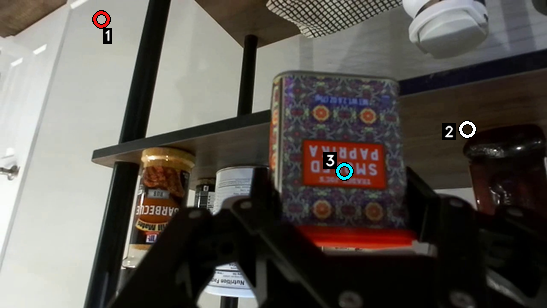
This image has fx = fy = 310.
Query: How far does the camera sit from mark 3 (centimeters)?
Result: Somewhere near 13.0 cm.
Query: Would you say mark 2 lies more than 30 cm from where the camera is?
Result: no
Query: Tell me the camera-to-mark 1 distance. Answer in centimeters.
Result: That's 137.7 cm.
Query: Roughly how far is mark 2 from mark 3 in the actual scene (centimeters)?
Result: approx 17.5 cm
